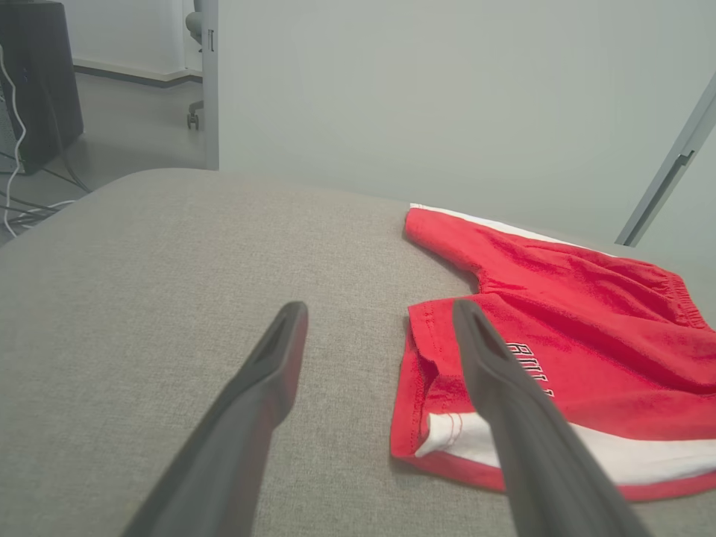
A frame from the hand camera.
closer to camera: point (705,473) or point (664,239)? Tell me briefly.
The nearer one is point (705,473).
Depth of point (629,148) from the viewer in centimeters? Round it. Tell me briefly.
Depth: 72 centimetres.
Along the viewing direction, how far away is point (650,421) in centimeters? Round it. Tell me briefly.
23 centimetres.
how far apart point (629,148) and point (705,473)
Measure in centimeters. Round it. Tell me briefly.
It's about 73 centimetres.
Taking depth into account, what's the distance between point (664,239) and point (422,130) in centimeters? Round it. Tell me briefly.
Around 66 centimetres, point to point.
